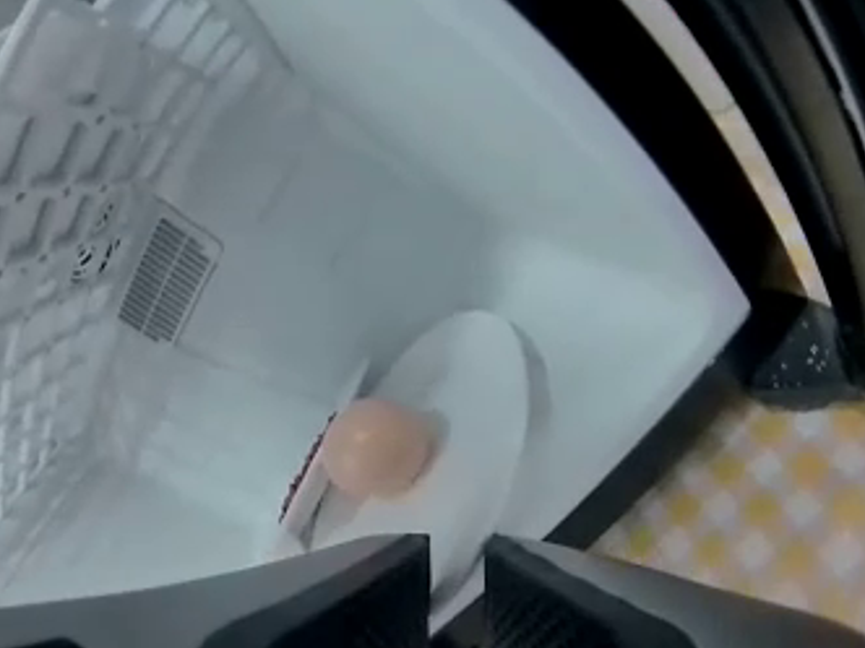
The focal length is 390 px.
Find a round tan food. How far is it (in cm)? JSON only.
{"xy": [389, 446], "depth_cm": 15.0}
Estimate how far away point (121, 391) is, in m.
0.261
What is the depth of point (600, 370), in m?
0.135
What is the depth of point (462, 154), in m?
0.158
